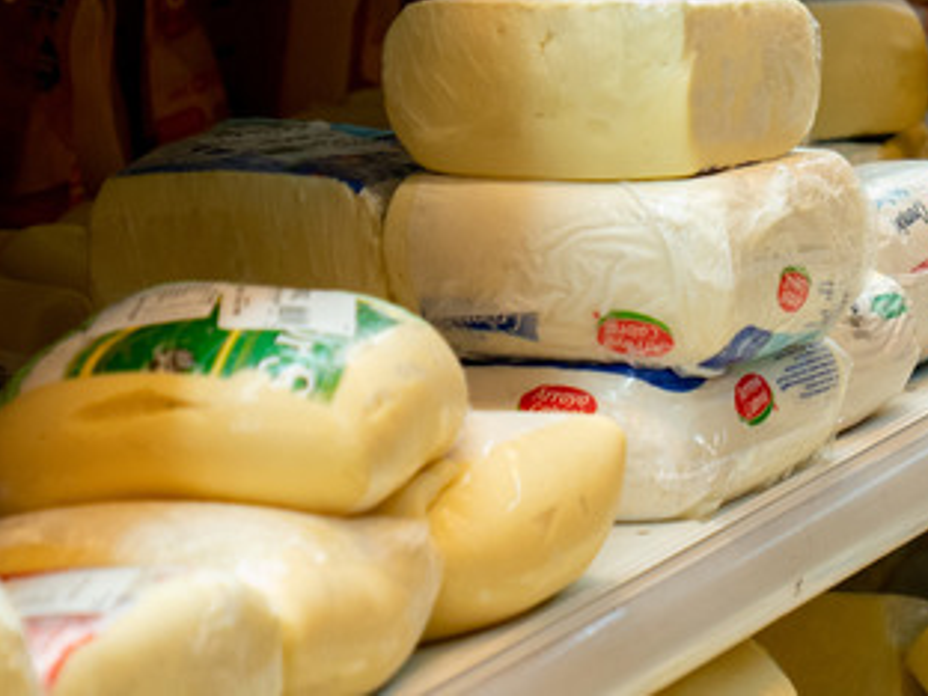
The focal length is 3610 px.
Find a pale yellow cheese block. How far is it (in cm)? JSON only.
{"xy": [602, 78], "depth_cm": 134.0}
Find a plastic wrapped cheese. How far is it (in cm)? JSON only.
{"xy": [218, 403], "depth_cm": 120.7}
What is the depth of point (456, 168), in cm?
138.4
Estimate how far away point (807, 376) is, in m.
1.387
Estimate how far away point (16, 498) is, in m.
1.240
